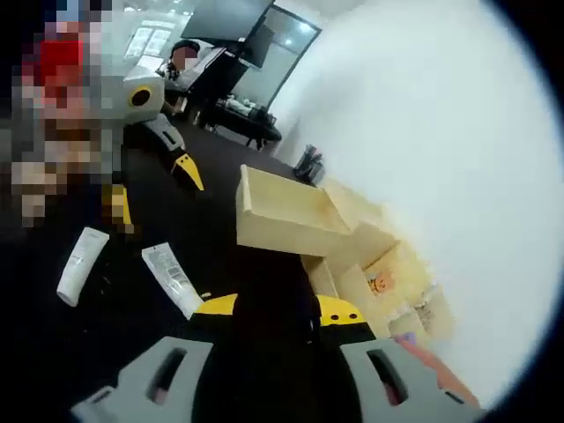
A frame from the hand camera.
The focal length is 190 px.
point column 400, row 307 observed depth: 235 millimetres
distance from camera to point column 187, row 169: 195 millimetres
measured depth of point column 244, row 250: 297 millimetres
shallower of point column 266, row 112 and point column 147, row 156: point column 147, row 156
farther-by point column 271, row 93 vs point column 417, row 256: 1863 millimetres
